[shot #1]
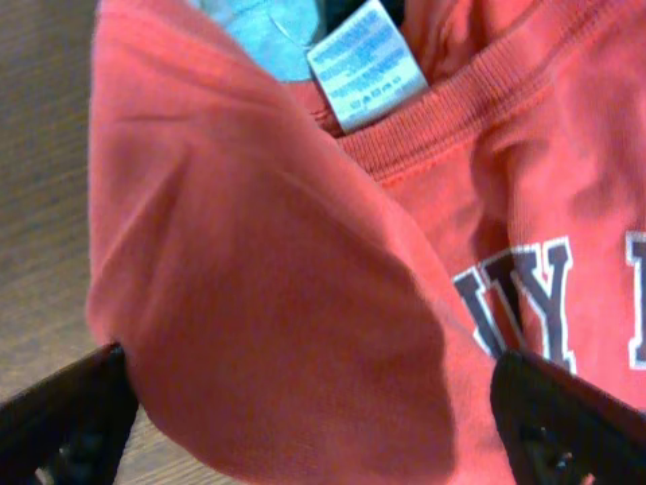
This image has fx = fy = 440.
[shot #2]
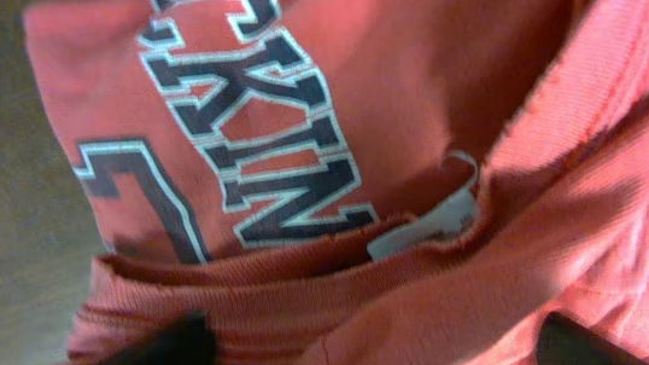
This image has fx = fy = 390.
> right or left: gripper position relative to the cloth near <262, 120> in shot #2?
right
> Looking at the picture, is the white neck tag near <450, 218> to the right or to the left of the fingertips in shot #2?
right
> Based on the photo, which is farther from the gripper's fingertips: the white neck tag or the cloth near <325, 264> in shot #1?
the white neck tag
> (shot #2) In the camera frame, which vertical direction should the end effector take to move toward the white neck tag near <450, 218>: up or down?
up
